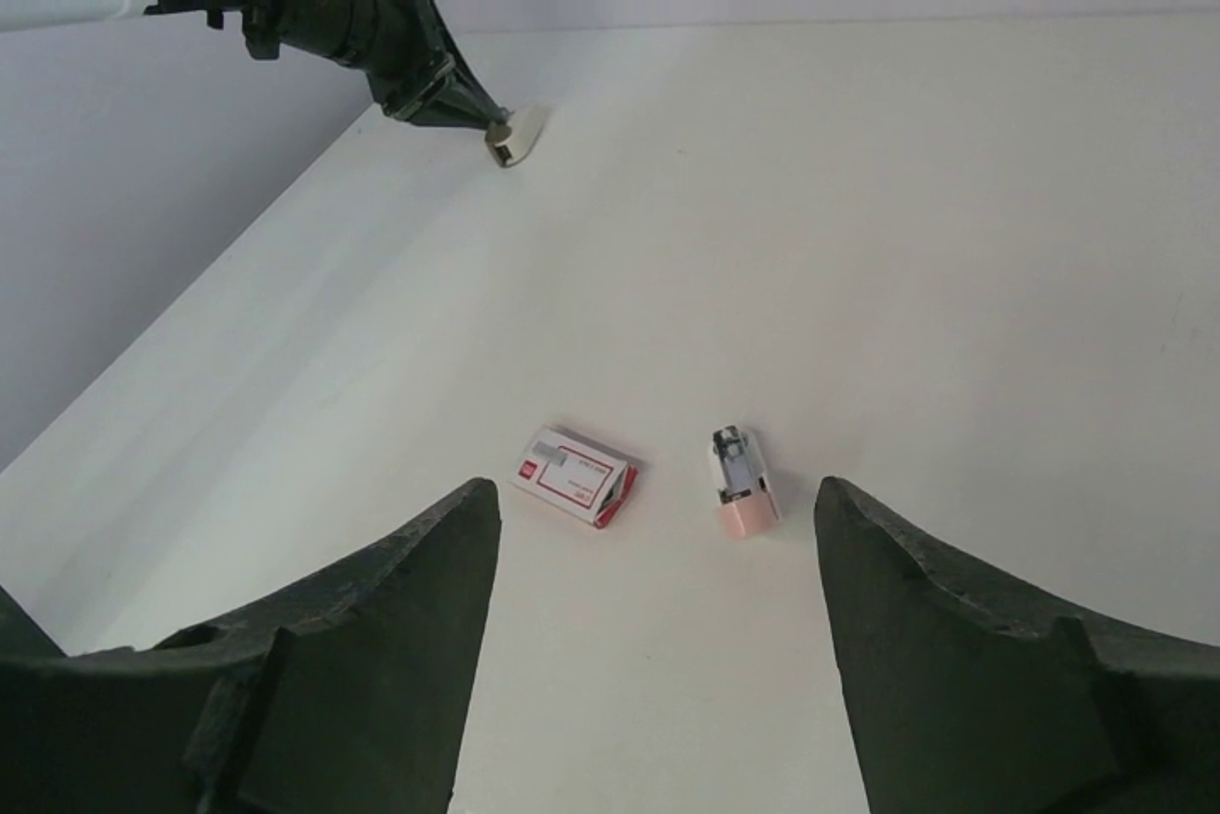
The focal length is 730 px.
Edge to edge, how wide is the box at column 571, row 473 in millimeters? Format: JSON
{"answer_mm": 40}
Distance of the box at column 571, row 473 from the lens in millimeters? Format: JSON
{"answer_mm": 404}
